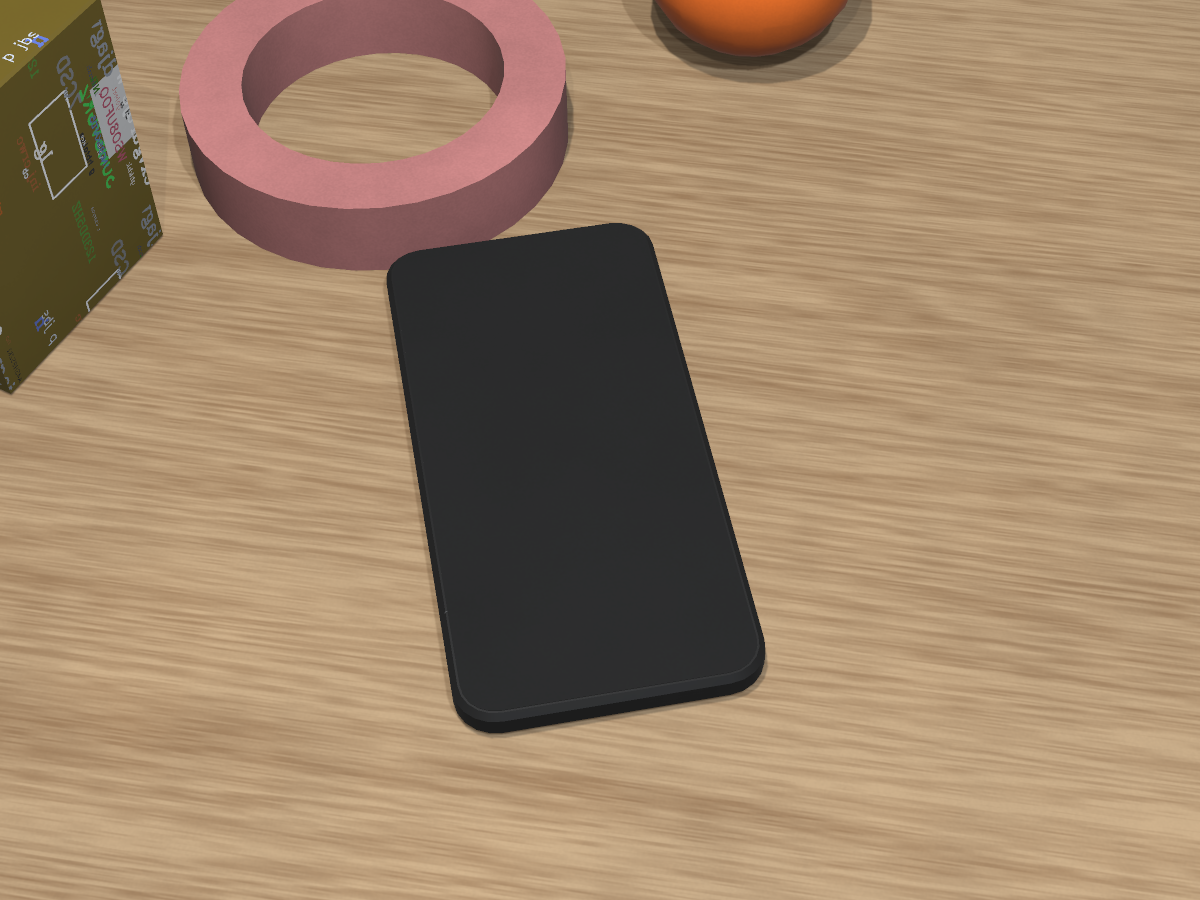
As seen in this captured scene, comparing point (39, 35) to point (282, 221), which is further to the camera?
point (282, 221)

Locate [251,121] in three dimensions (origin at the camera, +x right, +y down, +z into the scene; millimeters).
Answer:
(-99, -93, 555)

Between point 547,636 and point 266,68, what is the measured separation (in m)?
0.219

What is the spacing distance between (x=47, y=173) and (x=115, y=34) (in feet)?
0.428

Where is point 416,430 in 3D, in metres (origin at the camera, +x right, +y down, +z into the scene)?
(-0.047, -0.005, 0.504)

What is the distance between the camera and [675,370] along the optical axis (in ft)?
1.690

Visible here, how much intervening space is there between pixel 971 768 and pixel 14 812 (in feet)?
0.716

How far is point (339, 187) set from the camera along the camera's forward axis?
0.538 m

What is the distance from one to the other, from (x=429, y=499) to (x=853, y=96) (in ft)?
0.650

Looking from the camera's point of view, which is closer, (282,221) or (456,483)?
(456,483)

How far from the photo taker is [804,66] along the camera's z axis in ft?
1.978

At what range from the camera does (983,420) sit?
20.21 inches

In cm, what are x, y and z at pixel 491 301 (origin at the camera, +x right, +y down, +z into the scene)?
(-2.9, -4.0, 53.2)

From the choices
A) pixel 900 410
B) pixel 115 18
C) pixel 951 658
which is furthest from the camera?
pixel 115 18

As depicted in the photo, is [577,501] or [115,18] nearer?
[577,501]

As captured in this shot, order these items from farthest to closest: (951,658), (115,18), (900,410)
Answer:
(115,18)
(900,410)
(951,658)

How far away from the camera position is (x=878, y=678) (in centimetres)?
46.4

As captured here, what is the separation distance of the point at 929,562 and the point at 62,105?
0.247m

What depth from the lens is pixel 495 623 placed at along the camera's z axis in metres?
0.466

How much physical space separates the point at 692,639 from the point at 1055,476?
0.358ft

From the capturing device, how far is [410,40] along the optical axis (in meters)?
0.605

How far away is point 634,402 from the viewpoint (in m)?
0.508

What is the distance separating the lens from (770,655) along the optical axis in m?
0.469
